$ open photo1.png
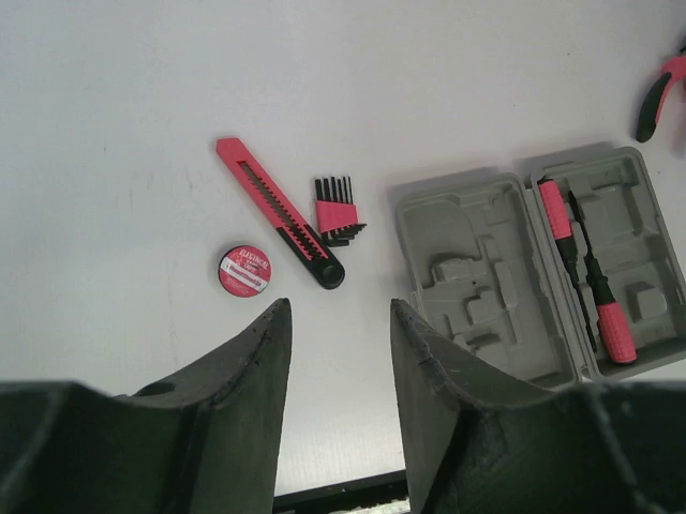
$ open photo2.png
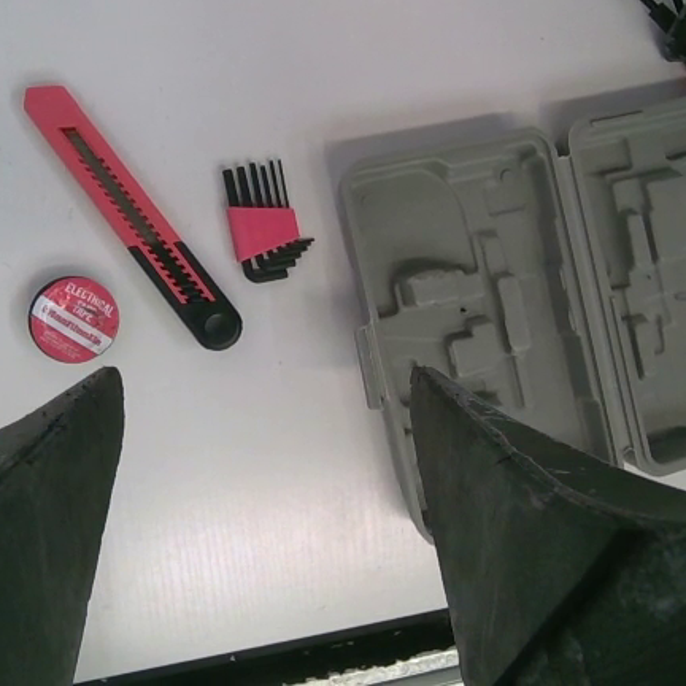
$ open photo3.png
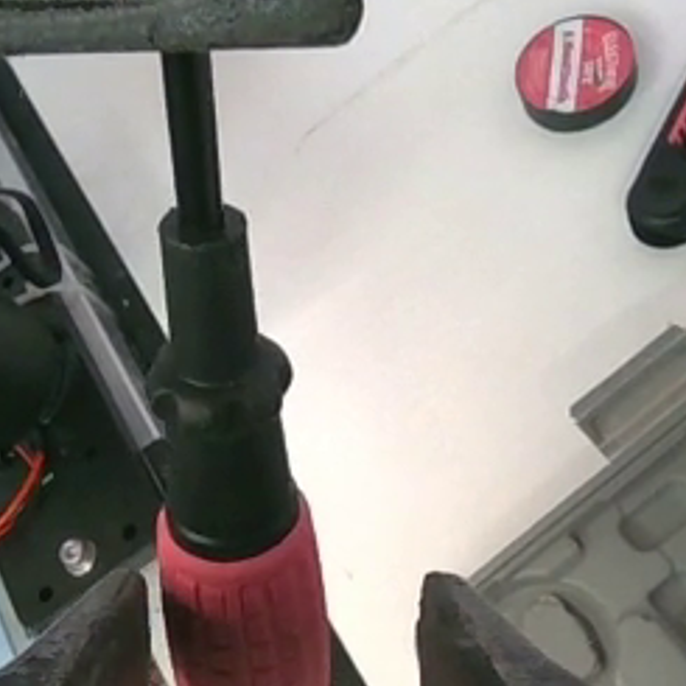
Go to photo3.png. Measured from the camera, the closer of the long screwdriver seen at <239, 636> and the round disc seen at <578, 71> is the long screwdriver.
